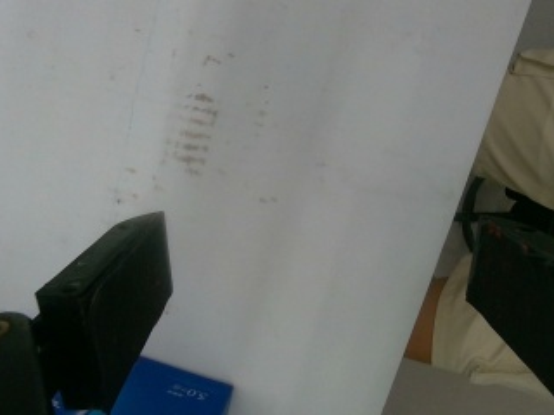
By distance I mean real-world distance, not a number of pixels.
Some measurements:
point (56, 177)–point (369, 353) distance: 32.8 cm.
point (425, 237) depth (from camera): 32.0 cm.
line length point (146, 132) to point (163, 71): 5.4 cm.
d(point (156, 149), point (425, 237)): 24.7 cm.
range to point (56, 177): 34.8 cm.
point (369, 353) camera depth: 33.3 cm.
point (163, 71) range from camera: 32.3 cm.
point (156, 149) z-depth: 33.5 cm.
